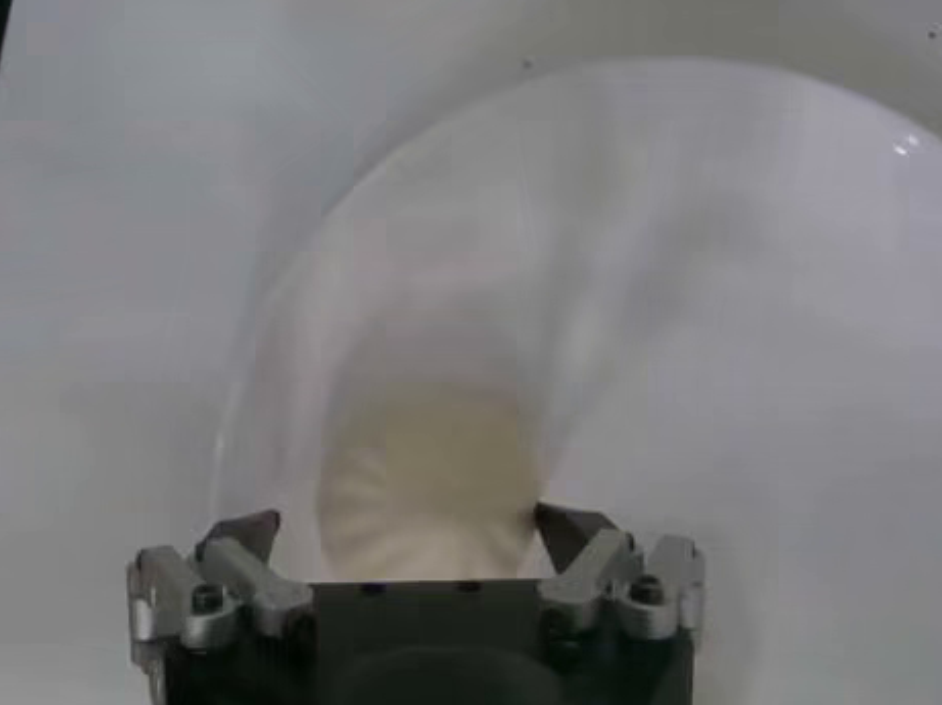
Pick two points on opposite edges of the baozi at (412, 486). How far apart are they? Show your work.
Actual size ≈ 8.1 cm
Opposite edges: (319, 486), (538, 486)
Size in pixels = 538 − 319 = 219 px
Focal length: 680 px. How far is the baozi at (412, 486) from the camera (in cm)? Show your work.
Distance = focal length × actual size ÷ size in pixels = 680 × 8.1 ÷ 219 = 25.2 cm
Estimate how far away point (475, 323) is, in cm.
24.9
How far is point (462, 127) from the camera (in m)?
0.230
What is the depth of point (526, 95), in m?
0.229
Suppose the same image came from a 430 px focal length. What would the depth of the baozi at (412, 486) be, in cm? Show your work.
Distance = focal length × actual size ÷ size in pixels = 430 × 8.1 ÷ 219 = 15.9 cm
